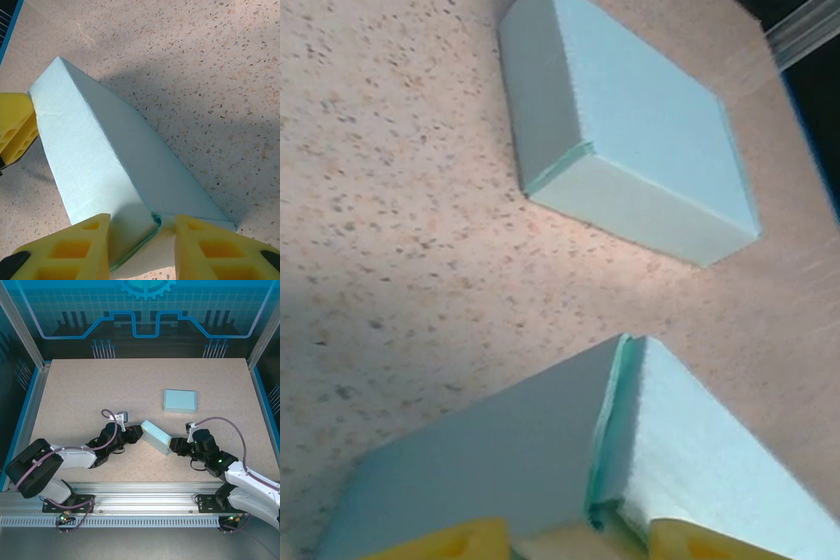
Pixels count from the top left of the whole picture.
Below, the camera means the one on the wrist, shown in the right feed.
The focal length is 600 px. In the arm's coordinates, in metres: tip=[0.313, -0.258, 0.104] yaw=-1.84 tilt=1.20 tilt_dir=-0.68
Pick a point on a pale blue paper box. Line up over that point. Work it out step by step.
Pale blue paper box: at (539, 441)
Spot straight below the gripper: (575, 550)
Gap right in the picture ≈ 0.000 m
Gap up in the picture ≈ 0.021 m
Picture right, in the arm's axes = (cos(yaw), sin(yaw)) = (cos(-1.84), sin(-1.84)) = (-0.266, -0.964)
Picture up, in the arm's axes = (-sin(yaw), cos(yaw)) = (0.964, -0.266)
Move = gap right × picture right + gap up × picture up = 0.000 × (-0.266, -0.964) + 0.021 × (0.964, -0.266) = (0.020, -0.006) m
Target = tip + move = (0.313, -0.258) + (0.020, -0.006) = (0.333, -0.264) m
Length of the move = √(0.020² + (-0.006)²) = 0.021 m
Lined up before moving (within 0.02 m)? 0.021 ≥ 0.02, so no
